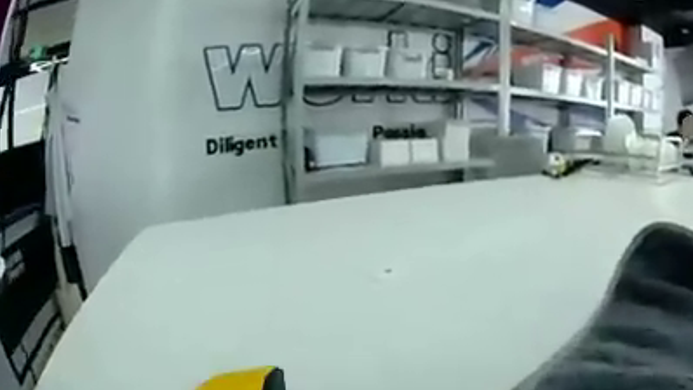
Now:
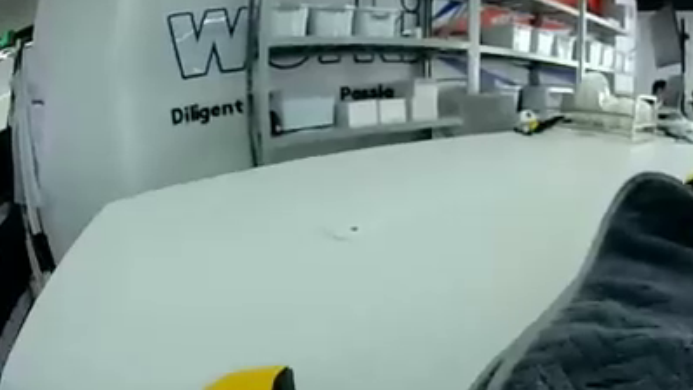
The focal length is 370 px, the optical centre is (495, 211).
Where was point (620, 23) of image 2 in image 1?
[647, 61]
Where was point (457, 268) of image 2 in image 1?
[482, 311]
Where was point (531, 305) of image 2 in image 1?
[548, 345]
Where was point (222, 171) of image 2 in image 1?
[257, 205]
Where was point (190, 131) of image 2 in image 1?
[225, 162]
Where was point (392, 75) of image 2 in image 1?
[424, 116]
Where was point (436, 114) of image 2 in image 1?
[467, 154]
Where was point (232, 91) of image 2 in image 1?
[267, 125]
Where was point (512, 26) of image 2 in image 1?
[542, 67]
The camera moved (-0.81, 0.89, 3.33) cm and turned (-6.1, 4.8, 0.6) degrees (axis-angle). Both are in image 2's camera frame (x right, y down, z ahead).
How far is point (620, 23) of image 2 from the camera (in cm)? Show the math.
In image 1: (647, 61)
Lens distortion: too large to triangulate
Estimated depth ≈ 472.3 cm
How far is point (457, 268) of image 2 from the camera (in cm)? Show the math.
In image 1: (482, 311)
Lens distortion: small
With the camera's turn undone = (482, 311) rotated by (6.1, -4.8, -0.6) degrees = (452, 271)
Disparity in x = 452 - 457 = -5 px, too small to triangulate
Estimated depth ≈ 34.1 cm
